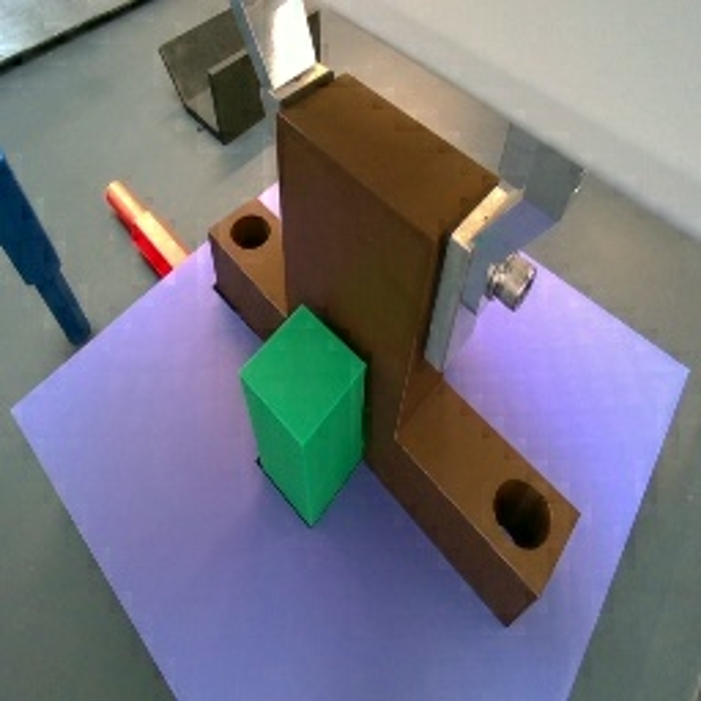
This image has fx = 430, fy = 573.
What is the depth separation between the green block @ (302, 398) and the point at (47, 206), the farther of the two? Depth difference is 20.0 cm.
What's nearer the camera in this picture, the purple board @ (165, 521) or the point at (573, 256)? The purple board @ (165, 521) is nearer the lens.
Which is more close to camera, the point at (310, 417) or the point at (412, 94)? Going with the point at (310, 417).
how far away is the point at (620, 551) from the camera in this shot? I'd say 17.0 cm.
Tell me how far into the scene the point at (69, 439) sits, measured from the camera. It's 18.9 cm away.
